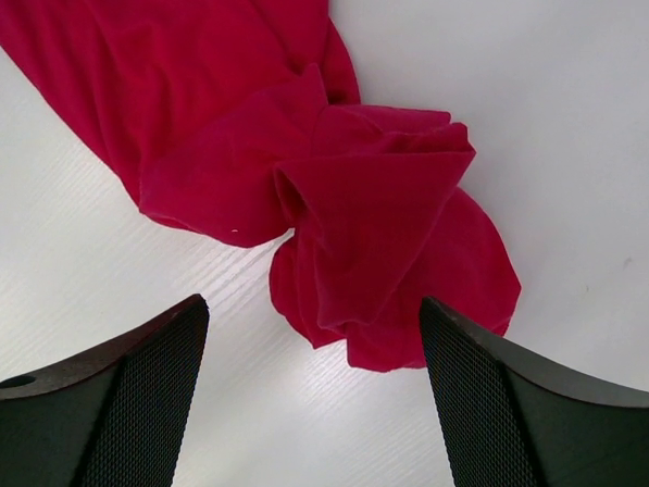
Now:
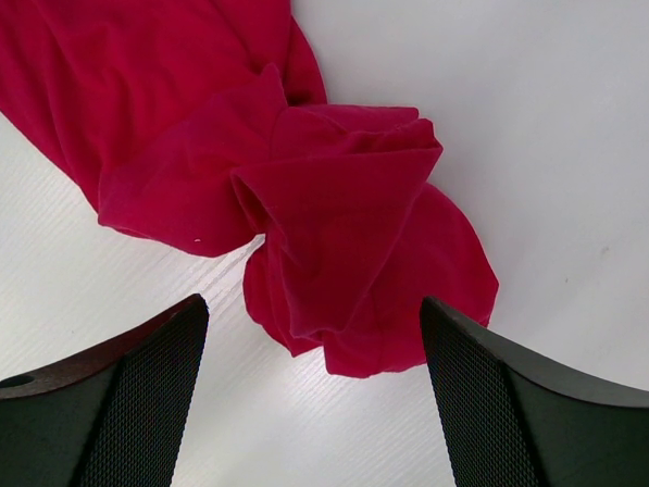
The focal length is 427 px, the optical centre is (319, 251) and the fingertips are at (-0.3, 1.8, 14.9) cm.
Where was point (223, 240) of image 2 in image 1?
[259, 232]
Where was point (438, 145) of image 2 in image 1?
[471, 149]
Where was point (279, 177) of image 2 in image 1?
[320, 173]
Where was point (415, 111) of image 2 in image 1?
[448, 115]
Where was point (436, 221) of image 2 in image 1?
[464, 223]
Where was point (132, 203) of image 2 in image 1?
[173, 193]
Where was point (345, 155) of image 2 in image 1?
[382, 154]
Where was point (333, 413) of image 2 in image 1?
[348, 407]
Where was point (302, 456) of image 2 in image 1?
[316, 447]
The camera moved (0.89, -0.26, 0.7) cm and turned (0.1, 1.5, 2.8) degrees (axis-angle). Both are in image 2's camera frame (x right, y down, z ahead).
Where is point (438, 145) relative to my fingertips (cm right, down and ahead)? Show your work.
Match in image 1: (471, 149)
Lens distortion: small
With the camera's turn undone = (471, 149) rotated by (-0.1, -1.5, -2.8) degrees = (453, 144)
Shift in x = 453 - 438 = 15 px
Pixels from centre = 453 - 319 = 134 px
Depth = (focal length * move right - pixels from centre * move ahead) / shift = (427 * 0.89 - 134 * 0.7) / 15 = (380.03 - 93.8) / 15 = 286.23 / 15 = 19.1 cm
Right of the camera = (x - centre x) * depth / focal length = (438 - 319) * 19.1 / 427 = 5.3 cm
Down from the camera = (y - centre y) * depth / focal length = (145 - 251) * 19.1 / 427 = -4.7 cm
From the fingertips = (right, down, depth) - fingertips = (5.3, -4.7, 19.1) - (-0.3, 1.8, 14.9) = (5.6, -6.5, 4.2) cm
Between the fingers? no
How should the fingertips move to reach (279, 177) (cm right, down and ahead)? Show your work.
Match in image 1: (320, 173)
Lens distortion: small
With the camera's turn undone = (320, 173) rotated by (-0.1, -1.5, -2.8) degrees = (305, 174)
Shift in x = 305 - 279 = 26 px
Pixels from centre = 305 - 319 = -14 px
Depth = (focal length * move right - pixels from centre * move ahead) / shift = (427 * 0.89 - (-14) * 0.7) / 26 = (380.03 - (-9.8)) / 26 = 389.83 / 26 = 15.0 cm
Right of the camera = (x - centre x) * depth / focal length = (279 - 319) * 15.0 / 427 = -1.4 cm
Down from the camera = (y - centre y) * depth / focal length = (177 - 251) * 15.0 / 427 = -2.6 cm
From the fingertips = (right, down, depth) - fingertips = (-1.4, -2.6, 15.0) - (-0.3, 1.8, 14.9) = (-1.1, -4.4, 0.1) cm
Between the fingers? no
